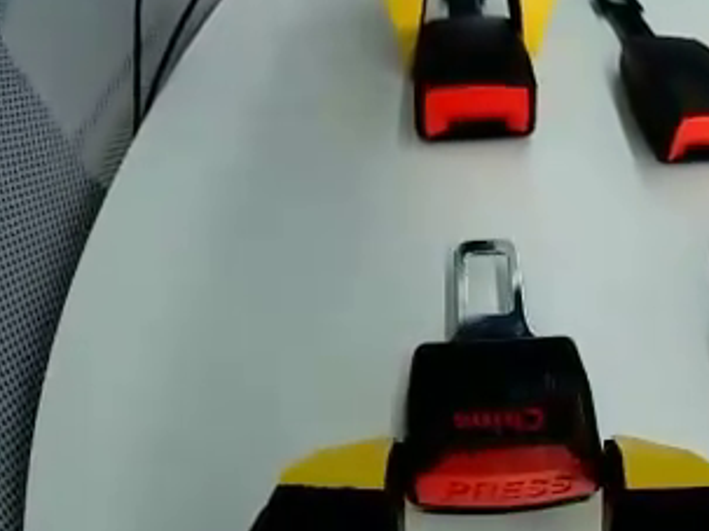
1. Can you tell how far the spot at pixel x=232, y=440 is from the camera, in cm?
Somewhere near 15.5 cm.
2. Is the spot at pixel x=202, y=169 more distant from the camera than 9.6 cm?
Yes.
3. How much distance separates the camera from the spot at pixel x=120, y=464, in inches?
Approximately 6.2 in.
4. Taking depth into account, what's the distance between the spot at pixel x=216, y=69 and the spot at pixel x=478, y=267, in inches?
It comes to 8.3 in.
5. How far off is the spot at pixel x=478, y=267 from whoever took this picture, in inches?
About 6.7 in from the camera.
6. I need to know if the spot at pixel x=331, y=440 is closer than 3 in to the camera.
No.
